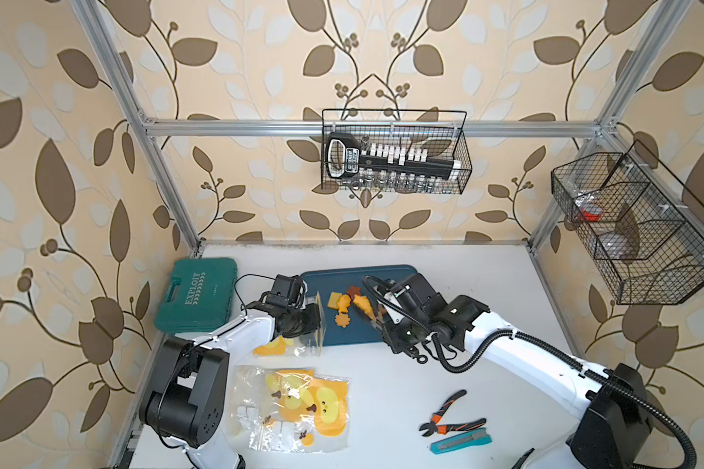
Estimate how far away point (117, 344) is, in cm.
86.5
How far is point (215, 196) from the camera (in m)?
1.127
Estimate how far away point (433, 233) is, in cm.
124.0
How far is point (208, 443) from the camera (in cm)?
49.6
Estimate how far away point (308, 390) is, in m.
0.875
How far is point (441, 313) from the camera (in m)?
0.591
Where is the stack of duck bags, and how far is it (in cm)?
(287, 410), 85.4 cm
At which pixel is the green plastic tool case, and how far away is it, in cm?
(200, 292), 103.6 cm
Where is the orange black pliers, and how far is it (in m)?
(434, 426), 0.839 m
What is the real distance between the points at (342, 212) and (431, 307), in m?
0.627
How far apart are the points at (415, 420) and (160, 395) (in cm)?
58.5
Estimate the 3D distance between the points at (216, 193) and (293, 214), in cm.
24.6
